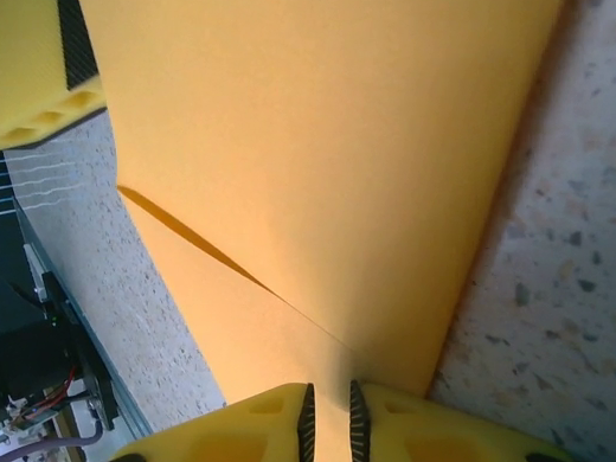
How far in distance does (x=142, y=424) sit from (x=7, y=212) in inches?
19.42

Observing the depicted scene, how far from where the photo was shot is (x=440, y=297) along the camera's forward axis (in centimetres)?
7.0

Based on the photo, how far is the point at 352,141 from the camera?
71 mm

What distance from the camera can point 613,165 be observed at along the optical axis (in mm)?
48

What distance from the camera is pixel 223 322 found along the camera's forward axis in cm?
13.1

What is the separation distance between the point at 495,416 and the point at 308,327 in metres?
0.040

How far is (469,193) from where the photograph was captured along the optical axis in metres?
0.061

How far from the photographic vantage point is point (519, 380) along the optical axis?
0.214ft

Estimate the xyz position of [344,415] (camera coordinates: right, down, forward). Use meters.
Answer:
(0.008, 0.039, 0.097)

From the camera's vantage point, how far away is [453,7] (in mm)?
54

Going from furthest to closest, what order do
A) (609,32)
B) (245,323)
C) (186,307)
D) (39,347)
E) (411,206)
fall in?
(39,347) > (186,307) > (245,323) > (411,206) > (609,32)

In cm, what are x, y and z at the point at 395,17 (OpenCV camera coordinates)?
(1.1, -2.8, 6.0)

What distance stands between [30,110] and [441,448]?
0.403ft

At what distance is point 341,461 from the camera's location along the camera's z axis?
0.102 m

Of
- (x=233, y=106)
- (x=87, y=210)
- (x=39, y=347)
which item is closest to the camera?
(x=233, y=106)

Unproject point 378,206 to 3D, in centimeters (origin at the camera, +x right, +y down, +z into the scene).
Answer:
(1.1, -0.4, 7.2)

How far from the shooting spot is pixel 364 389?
83 mm

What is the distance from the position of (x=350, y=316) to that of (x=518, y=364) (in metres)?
0.031

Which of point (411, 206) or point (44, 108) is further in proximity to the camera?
point (44, 108)

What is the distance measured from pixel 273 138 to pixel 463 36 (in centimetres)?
4.0

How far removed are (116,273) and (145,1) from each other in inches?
7.44

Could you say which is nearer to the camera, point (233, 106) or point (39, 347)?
point (233, 106)

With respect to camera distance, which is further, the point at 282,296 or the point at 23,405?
the point at 23,405
